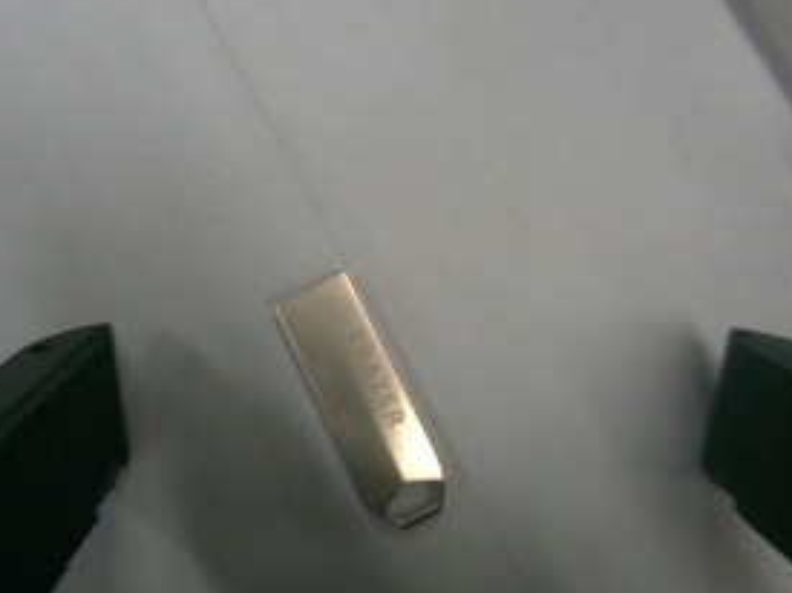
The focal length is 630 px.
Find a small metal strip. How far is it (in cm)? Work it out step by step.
Position in the image: (367, 404)
Endpoints: (313, 289), (420, 519)
Size in pixels = √((420 - 313)² + (519 - 289)²) = 254 px
Real size ≈ 3.9 cm
Depth = focal length × real size / size in pixels = 630 × 3.9 / 254 = 9.7 cm
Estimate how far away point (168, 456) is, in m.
0.098
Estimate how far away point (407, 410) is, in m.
0.096
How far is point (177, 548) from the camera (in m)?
0.097
